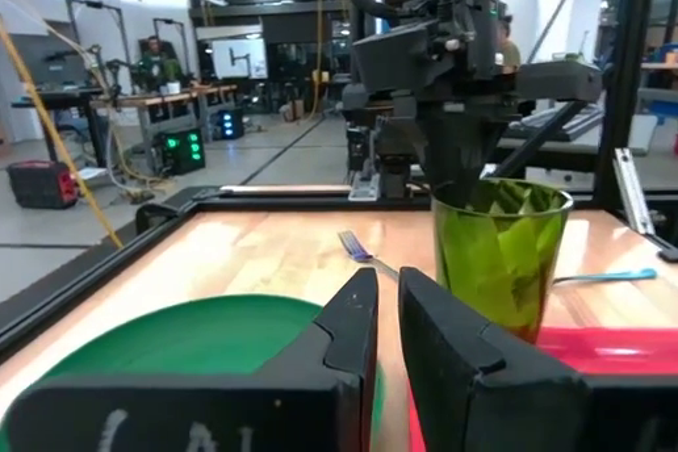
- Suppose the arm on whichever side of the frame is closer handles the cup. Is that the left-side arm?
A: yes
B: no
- B
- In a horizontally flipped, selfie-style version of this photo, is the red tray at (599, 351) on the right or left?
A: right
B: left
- B
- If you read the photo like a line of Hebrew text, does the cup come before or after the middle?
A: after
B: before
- B
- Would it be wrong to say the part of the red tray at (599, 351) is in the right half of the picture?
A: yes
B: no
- B
